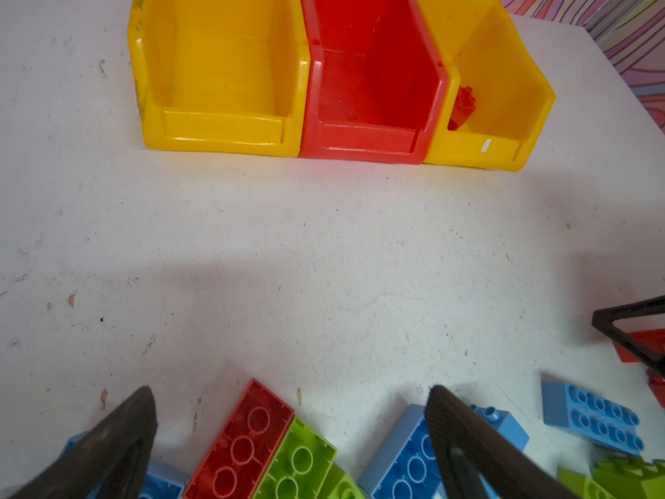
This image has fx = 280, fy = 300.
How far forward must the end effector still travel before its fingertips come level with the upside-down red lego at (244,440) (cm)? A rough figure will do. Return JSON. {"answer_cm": 4}
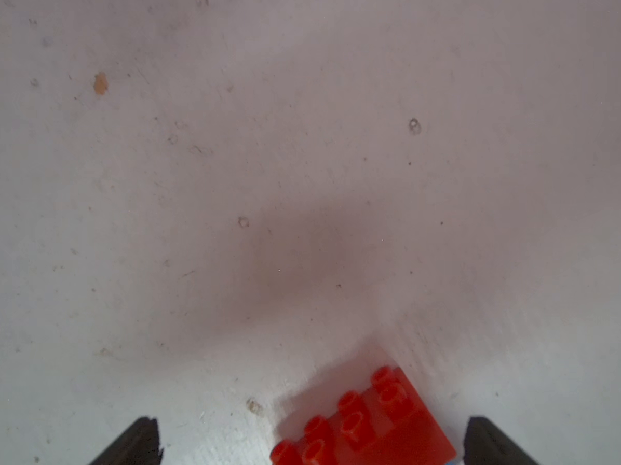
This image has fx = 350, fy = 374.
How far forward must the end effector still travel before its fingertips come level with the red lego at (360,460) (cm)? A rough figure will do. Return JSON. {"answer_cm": 1}
